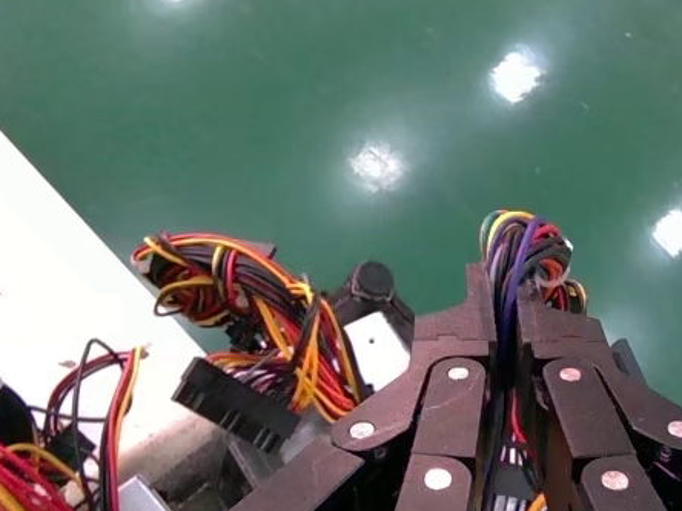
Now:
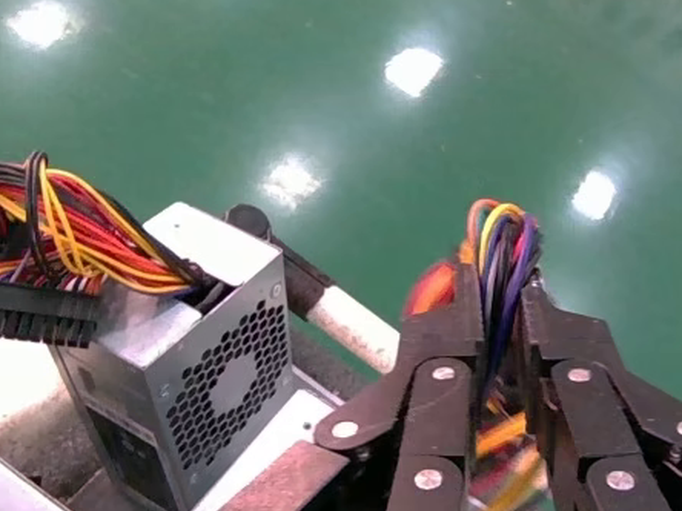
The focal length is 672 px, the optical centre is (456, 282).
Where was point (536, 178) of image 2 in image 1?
[622, 214]
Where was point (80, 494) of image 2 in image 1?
[189, 502]
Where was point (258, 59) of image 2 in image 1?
[374, 55]
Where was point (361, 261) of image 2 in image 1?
[438, 269]
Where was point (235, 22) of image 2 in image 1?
[359, 16]
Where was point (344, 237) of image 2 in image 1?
[426, 242]
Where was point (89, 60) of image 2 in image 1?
[220, 36]
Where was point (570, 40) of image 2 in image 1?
[681, 77]
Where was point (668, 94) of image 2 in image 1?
out of view
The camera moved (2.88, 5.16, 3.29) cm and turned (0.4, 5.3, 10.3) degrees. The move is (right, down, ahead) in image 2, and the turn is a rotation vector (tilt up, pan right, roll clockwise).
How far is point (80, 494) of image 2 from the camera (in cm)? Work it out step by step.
Same point in image 1: (189, 502)
Lens distortion: small
Without the rotation = (189, 502) rotated by (-0.4, -5.3, -10.3) degrees = (160, 568)
Disparity in x = 160 - 80 = 80 px
Pixels from centre = 160 - 456 = -296 px
Depth = (focal length · move right - pixels from centre · move ahead) / disparity = (672 · 2.88 - (-296) · 3.29) / 80 = (1935.36 - (-973.84)) / 80 = 2909.2 / 80 = 36.4 cm
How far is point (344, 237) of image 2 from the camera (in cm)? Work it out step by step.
Same point in image 1: (426, 242)
Lens distortion: small
Without the rotation = (426, 242) rotated by (-0.4, -5.3, -10.3) degrees = (357, 258)
Disparity in y = 258 - 237 = 21 px
Pixels from centre = 258 - 282 = -24 px
Depth = (focal length · move down - pixels from centre · move ahead) / disparity = (672 · 5.16 - (-24) · 3.29) / 21 = (3467.52 - (-78.96)) / 21 = 3546.48 / 21 = 168.9 cm
